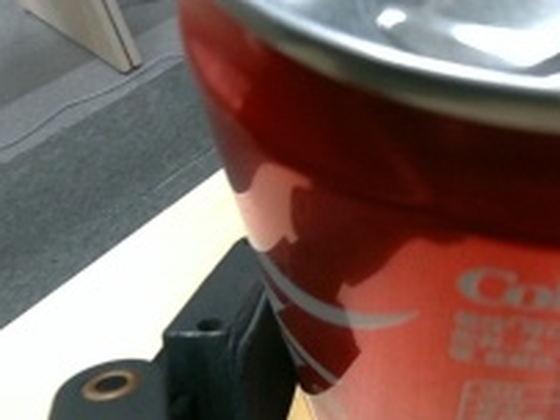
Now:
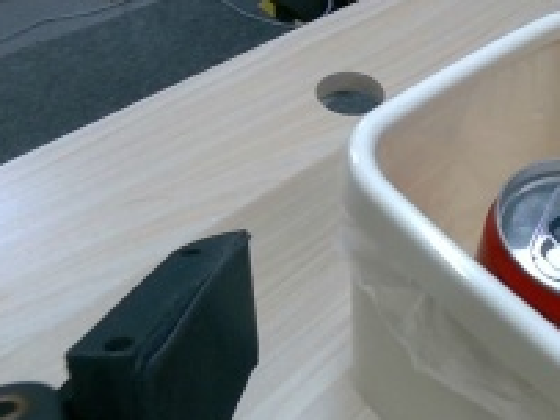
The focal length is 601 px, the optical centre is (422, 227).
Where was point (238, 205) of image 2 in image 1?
hidden
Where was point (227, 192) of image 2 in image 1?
hidden
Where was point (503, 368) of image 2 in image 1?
out of view
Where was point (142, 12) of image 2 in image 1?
[155, 82]
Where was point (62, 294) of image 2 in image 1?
out of view
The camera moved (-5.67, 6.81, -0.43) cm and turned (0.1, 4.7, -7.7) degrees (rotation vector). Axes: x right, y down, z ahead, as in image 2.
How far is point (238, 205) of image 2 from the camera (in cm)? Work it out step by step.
In image 1: hidden, so can't triangulate
Estimated depth ≈ 35.8 cm
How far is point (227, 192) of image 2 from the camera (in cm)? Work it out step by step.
In image 1: hidden, so can't triangulate
Estimated depth ≈ 36.3 cm
